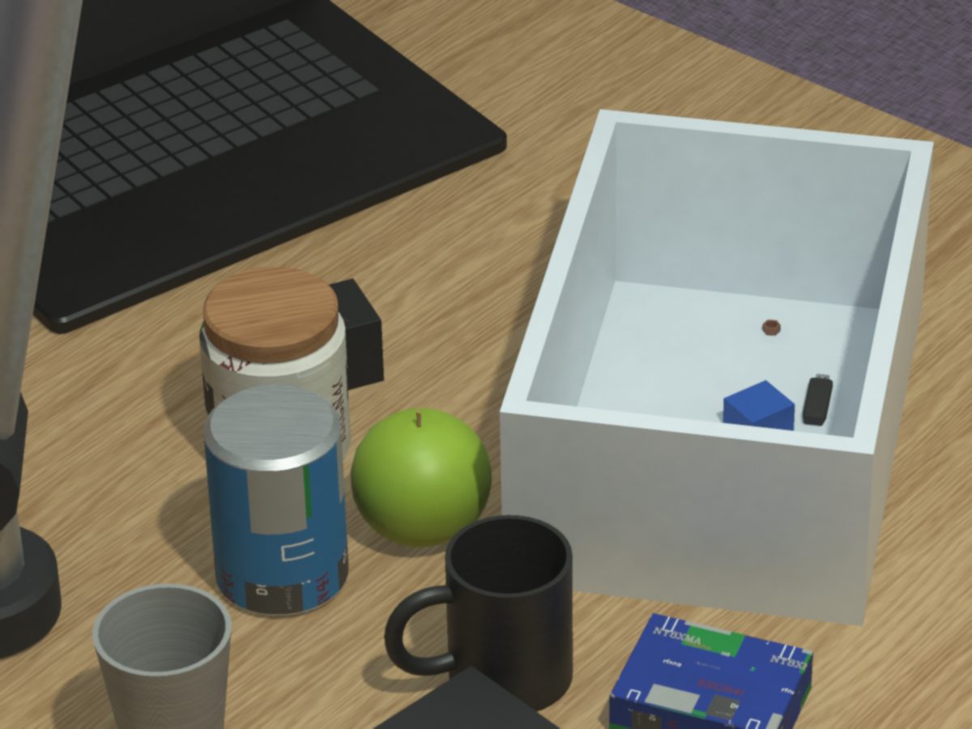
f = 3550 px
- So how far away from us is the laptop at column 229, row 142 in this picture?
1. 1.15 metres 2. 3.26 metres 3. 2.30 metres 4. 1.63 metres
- 3.
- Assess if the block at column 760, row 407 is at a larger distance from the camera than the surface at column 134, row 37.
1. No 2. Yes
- 1.
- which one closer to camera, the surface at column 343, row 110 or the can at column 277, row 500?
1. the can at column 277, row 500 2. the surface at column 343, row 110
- 1.
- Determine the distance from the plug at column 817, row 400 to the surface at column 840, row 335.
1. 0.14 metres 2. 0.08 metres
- 2.
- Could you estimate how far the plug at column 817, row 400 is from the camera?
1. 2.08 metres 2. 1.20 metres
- 1.
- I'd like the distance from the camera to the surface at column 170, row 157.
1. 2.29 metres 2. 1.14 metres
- 1.
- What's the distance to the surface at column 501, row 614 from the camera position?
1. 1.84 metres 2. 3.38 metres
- 1.
